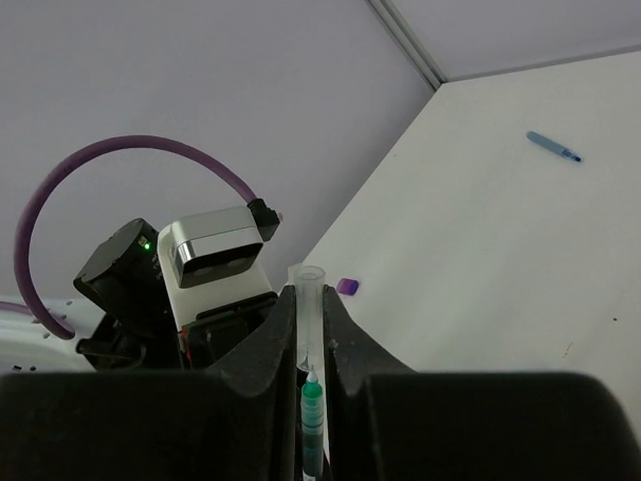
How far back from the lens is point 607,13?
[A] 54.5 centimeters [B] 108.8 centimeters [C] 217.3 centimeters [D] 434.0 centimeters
[A] 54.5 centimeters
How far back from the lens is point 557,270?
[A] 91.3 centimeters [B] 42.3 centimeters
[B] 42.3 centimeters
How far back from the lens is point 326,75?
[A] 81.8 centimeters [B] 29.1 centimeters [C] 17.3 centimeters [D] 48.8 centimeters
[A] 81.8 centimeters
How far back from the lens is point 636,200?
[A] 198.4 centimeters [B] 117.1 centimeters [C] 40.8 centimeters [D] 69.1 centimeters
[C] 40.8 centimeters
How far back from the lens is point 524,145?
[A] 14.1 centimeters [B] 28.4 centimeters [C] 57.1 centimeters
[C] 57.1 centimeters
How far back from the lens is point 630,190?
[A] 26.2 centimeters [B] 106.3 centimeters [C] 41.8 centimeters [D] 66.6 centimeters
[C] 41.8 centimeters
